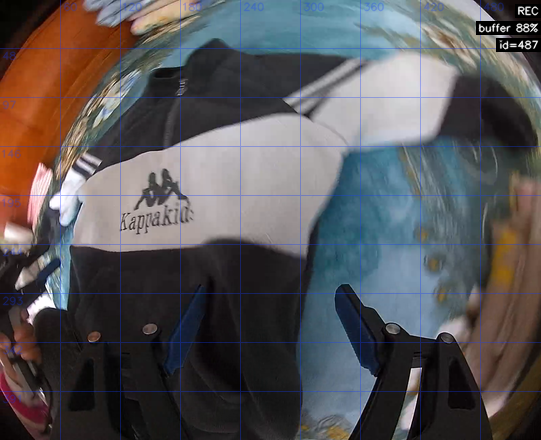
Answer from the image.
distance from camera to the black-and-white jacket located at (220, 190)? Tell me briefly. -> The black-and-white jacket located at (220, 190) sits about 18.1 cm away.
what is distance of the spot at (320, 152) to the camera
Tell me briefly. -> About 14.7 cm.
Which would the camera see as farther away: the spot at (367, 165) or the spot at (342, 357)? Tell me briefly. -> It's the spot at (367, 165).
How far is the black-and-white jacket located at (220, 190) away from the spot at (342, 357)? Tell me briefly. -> Close to 17.7 cm.
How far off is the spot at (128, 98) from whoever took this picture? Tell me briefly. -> Roughly 33.3 cm from the viewpoint.
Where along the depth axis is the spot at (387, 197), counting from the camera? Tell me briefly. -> Around 15.1 cm.
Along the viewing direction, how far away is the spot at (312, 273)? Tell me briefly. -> 15.4 cm, roughly.
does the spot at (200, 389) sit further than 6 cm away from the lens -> Yes.
